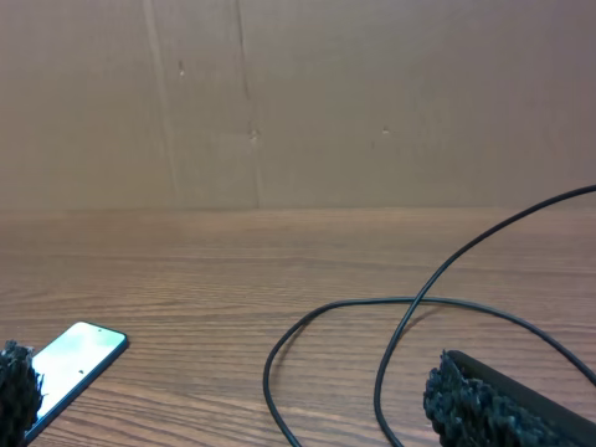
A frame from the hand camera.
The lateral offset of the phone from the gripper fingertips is 15.4 cm left.
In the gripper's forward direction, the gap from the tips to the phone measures 22.2 cm.
